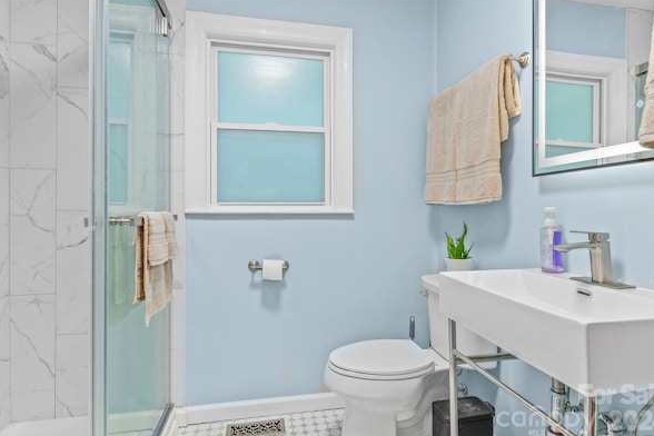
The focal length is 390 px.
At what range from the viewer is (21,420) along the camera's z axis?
71.1 inches

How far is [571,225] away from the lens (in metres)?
1.24

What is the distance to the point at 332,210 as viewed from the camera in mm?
2062

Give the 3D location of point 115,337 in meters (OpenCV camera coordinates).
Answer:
(-0.68, 0.39, 1.28)

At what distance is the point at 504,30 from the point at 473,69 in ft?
0.83

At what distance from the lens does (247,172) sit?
6.69ft

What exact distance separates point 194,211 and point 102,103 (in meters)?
0.85

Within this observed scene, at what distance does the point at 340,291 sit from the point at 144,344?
37.9 inches

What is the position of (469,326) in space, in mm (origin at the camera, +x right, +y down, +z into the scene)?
(399, 302, 1073)

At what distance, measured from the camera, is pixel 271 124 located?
2.05 meters

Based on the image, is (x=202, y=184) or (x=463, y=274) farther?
(x=202, y=184)

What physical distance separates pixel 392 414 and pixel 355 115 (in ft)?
4.74

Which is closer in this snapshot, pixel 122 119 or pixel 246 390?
pixel 122 119

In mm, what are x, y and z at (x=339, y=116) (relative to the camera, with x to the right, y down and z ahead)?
(70, -546, 2065)

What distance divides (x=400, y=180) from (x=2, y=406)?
2149 millimetres

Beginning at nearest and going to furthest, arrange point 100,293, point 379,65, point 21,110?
point 100,293, point 21,110, point 379,65

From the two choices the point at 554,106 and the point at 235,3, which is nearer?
the point at 554,106

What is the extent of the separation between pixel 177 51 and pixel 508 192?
1673 mm

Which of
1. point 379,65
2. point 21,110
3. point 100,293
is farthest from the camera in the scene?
point 379,65

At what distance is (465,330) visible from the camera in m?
1.55

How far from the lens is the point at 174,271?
1943 mm

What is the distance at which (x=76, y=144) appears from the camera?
5.89ft

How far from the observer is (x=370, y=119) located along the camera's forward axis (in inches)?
82.8
